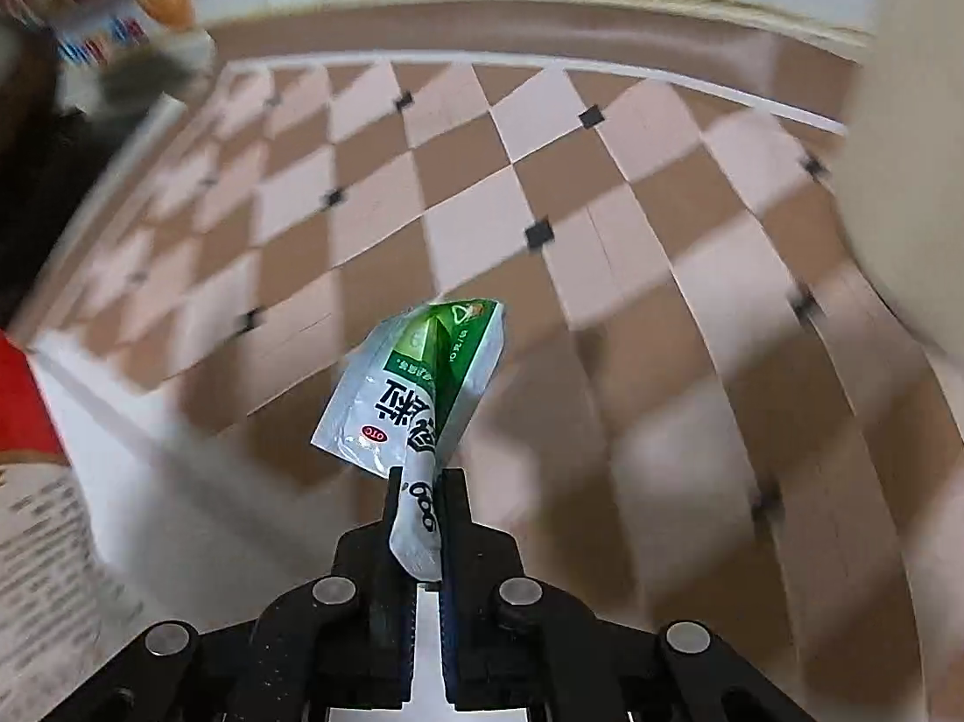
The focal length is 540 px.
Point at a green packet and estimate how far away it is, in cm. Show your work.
Pixel: (419, 382)
Endpoints: (327, 405), (458, 440)
Span in pixels = √((458 - 327)² + (440 - 405)²) = 136 px
Actual span ≈ 3.2 cm
Distance from the camera = focal length × actual span / span in pixels = 540 × 3.2 / 136 = 12.7 cm
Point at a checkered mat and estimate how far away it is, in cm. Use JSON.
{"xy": [517, 207], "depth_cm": 22.1}
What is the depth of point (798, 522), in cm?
13.2
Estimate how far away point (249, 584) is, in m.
0.17
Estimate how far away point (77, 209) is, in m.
0.35
